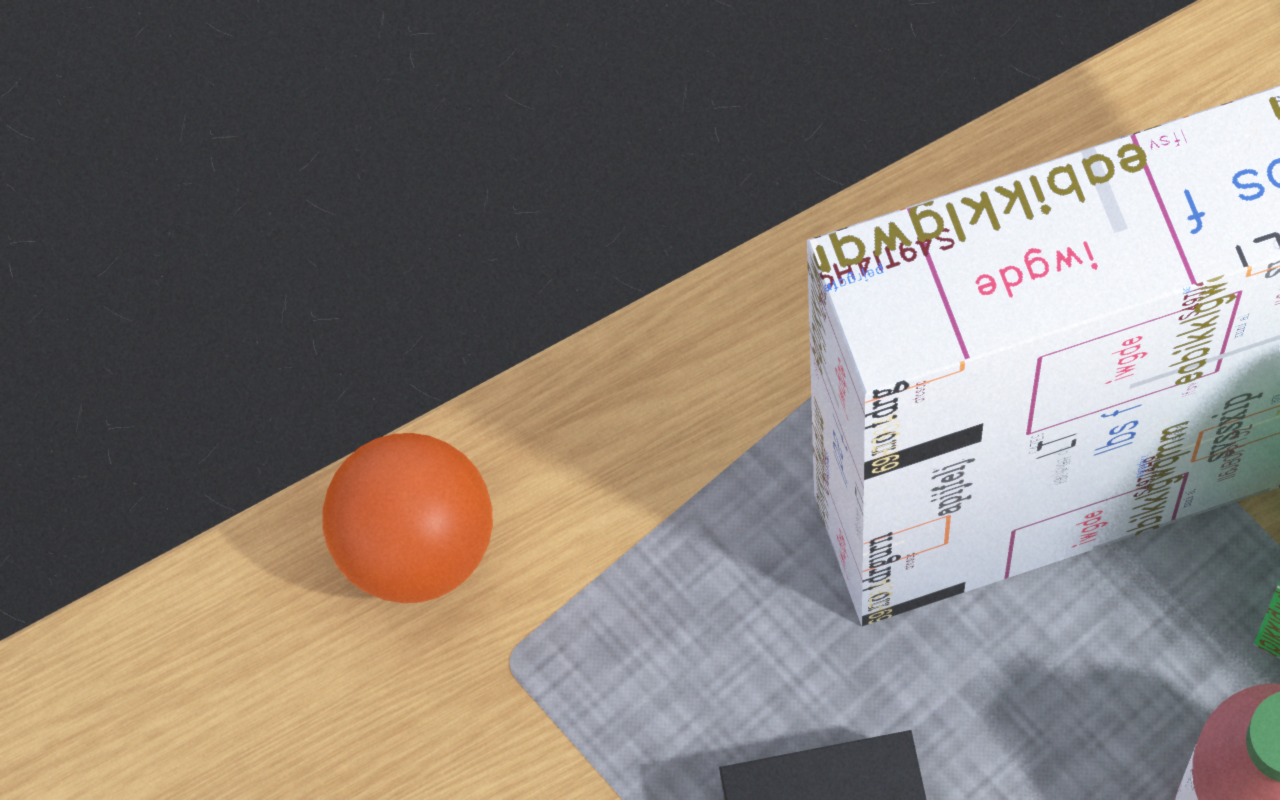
Range to the ball seen at column 407, row 518? Answer in feet. No need to be exact.
4 feet.

Could you check if the surface at column 494, row 188 is closer to the camera than 10 feet?
Yes.

I want to know how far the surface at column 1269, row 485 is from the camera. Answer in feet. No need to be exact.
4 feet.

Estimate the distance from the camera to the surface at column 1127, row 106. Answer in feet. No need to be exact.
5 feet.

What is the distance between the camera and the surface at column 914, row 779? Answer in feet. No need to be exact.
4 feet.

Looking at this photo, what's the depth of the surface at column 1046, row 144? Answer in feet. No need to be exact.
5 feet.

What's the distance to the surface at column 634, row 606 from the camera position? Answer in feet. No need to be exact.
5 feet.

